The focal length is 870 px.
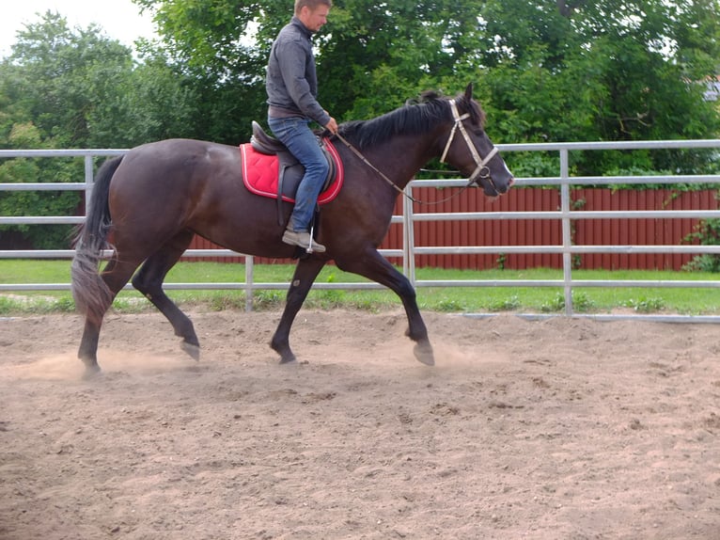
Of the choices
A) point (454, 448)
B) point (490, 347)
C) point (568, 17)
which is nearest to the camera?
point (454, 448)

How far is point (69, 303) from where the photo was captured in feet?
29.7

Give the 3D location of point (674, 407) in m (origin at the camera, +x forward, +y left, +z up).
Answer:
(5.48, -1.98, -0.87)

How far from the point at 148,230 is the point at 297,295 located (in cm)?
127

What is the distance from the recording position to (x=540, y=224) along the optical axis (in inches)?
658

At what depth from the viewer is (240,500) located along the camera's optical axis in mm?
3854

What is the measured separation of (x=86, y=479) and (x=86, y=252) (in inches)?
105

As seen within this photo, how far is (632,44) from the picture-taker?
65.6 ft

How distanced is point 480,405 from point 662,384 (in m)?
1.55

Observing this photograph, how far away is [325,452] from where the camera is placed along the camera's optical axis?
452 centimetres

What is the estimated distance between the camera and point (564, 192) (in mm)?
8734

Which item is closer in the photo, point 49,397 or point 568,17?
point 49,397

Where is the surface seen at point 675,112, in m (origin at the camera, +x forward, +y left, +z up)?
(20.58, -7.45, 3.72)

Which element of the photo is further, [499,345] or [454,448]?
[499,345]

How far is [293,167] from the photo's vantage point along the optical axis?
21.1ft

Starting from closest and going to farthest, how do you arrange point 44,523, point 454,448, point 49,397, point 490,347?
point 44,523 → point 454,448 → point 49,397 → point 490,347

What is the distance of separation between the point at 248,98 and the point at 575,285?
14456 millimetres

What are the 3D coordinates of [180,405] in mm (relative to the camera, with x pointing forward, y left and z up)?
(5500, 1130, -852)

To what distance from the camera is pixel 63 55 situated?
2758cm

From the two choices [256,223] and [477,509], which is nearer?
[477,509]

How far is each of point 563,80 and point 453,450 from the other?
15543 millimetres

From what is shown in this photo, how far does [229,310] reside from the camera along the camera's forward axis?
9102mm

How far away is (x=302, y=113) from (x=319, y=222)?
81 centimetres
